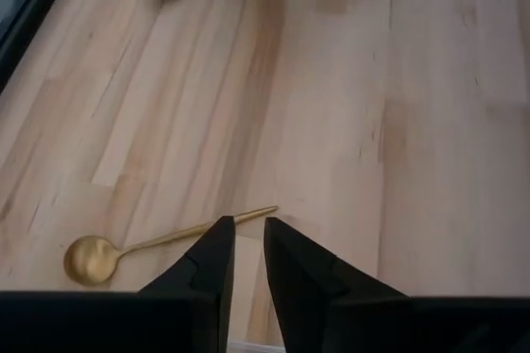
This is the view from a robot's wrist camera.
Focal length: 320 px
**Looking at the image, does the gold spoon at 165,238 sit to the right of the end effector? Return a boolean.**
false

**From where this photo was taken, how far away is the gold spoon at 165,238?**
From the viewpoint of this photo, the gold spoon at 165,238 is 267 mm away.

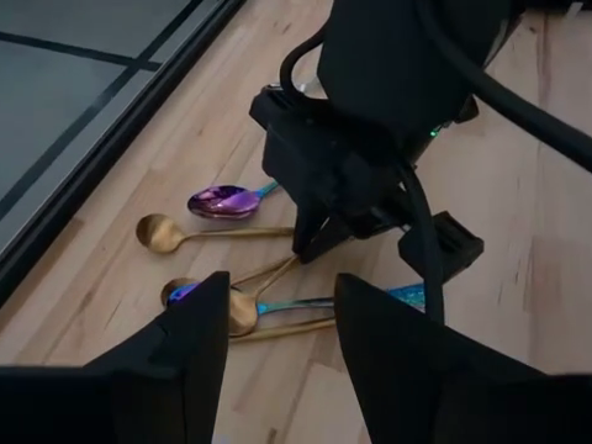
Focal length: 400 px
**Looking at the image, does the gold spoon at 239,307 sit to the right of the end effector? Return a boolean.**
false

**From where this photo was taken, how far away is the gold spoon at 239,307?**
From the viewpoint of this photo, the gold spoon at 239,307 is 310 mm away.

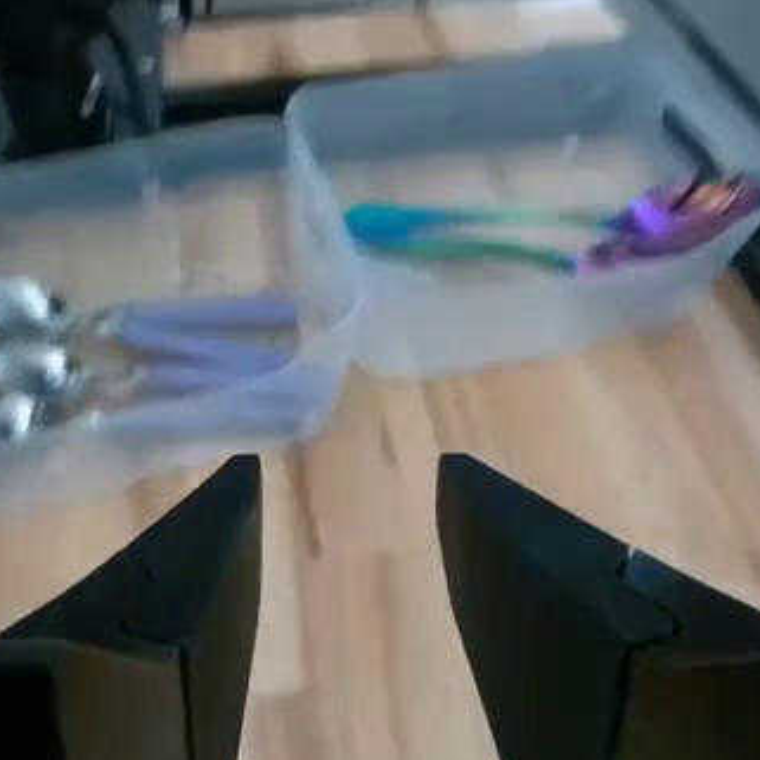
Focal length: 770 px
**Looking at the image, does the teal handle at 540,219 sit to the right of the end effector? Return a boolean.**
true

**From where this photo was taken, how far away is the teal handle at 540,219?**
From the viewpoint of this photo, the teal handle at 540,219 is 432 mm away.

